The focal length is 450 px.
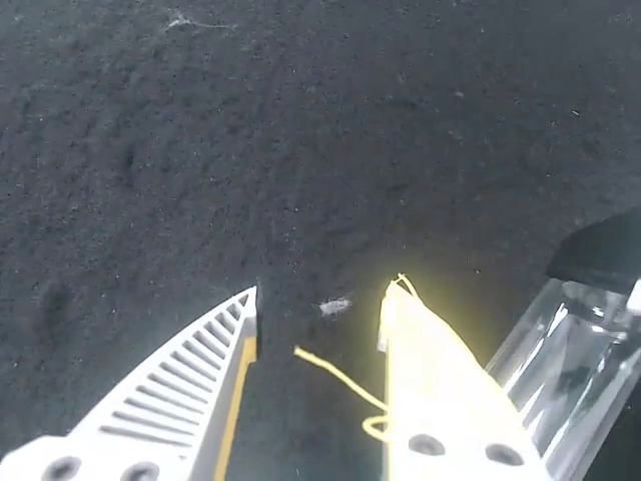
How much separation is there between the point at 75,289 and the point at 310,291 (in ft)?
0.33

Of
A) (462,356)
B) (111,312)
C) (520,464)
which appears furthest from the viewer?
(111,312)

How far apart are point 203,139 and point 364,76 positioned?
0.321 ft

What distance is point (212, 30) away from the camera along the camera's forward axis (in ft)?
0.87

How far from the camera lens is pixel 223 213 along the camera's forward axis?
21.2 centimetres

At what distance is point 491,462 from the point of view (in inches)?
2.89

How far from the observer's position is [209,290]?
0.641ft

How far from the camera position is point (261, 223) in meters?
0.21

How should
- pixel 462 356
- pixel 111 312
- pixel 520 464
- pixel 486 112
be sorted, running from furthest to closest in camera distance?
1. pixel 486 112
2. pixel 111 312
3. pixel 462 356
4. pixel 520 464

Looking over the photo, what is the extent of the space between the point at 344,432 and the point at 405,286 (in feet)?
0.22

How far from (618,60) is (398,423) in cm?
30.0

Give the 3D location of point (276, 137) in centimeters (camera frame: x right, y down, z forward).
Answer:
(-1.6, -5.0, 23.4)

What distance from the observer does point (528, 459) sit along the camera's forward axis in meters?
0.07

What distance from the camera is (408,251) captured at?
20.9 centimetres

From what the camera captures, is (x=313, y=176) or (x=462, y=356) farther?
(x=313, y=176)

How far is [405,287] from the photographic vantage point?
0.20 metres

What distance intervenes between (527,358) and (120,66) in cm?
24.6

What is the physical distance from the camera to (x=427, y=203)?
0.22 meters

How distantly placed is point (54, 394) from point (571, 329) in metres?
0.21

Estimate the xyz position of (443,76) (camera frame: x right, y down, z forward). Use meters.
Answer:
(0.078, -0.091, 0.262)

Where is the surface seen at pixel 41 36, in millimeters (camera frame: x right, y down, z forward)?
(-147, -110, 253)

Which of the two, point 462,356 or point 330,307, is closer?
point 462,356

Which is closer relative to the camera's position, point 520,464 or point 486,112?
point 520,464
